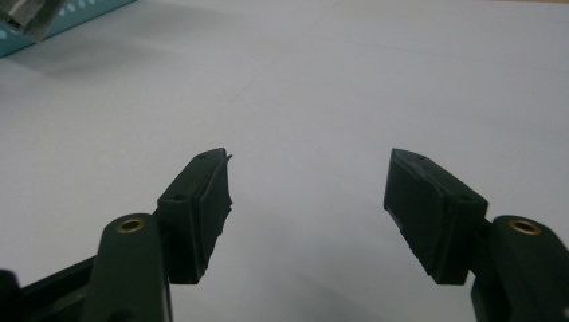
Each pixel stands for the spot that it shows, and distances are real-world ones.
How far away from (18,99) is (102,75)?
75 millimetres

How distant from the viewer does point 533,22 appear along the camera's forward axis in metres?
0.286

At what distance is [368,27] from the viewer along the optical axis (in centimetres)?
31.7

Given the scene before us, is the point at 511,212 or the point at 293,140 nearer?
the point at 511,212

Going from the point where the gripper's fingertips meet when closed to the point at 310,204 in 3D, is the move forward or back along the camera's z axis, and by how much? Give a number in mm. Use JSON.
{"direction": "forward", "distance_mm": 50}

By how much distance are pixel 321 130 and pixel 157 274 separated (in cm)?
16.4

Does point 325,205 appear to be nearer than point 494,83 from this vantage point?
Yes

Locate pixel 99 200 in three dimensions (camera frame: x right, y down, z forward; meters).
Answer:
(-0.112, 0.024, 0.176)

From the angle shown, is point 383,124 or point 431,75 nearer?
point 383,124

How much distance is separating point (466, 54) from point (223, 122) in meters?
0.222

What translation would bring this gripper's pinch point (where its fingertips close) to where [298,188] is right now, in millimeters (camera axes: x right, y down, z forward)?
(0, 10, 58)

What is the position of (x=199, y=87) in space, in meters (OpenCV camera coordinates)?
(-0.075, -0.064, 0.258)

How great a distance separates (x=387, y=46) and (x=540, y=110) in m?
0.137

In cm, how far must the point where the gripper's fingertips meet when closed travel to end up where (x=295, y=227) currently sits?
5.0

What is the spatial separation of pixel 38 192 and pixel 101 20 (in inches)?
12.76

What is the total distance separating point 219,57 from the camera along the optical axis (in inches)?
11.64

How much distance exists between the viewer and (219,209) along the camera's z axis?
88 millimetres

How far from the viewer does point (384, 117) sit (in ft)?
0.684

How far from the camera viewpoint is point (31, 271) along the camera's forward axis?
5.80 inches

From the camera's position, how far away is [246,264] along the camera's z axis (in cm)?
14.1

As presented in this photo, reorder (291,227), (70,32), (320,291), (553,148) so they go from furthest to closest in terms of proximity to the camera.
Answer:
1. (70,32)
2. (553,148)
3. (291,227)
4. (320,291)

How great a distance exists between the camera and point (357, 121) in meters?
0.208

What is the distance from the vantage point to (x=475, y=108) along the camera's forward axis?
20.7 cm

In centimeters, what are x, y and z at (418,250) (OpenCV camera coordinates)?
(3.8, 2.5, 8.2)

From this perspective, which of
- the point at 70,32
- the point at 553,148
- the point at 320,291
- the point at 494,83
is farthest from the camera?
the point at 70,32

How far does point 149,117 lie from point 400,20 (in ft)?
0.917

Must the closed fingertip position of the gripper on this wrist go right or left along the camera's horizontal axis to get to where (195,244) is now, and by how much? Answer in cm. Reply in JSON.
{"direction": "left", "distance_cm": 3.1}
